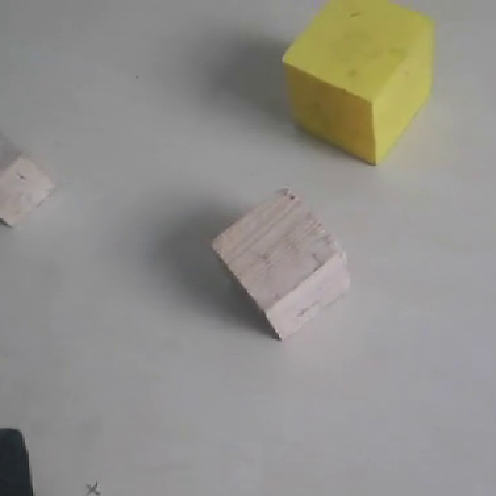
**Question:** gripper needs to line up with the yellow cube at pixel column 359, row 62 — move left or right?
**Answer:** right

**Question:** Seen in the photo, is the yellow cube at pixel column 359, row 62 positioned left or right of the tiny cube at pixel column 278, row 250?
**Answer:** right

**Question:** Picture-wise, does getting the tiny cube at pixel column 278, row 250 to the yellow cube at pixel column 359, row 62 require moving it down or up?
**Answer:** up

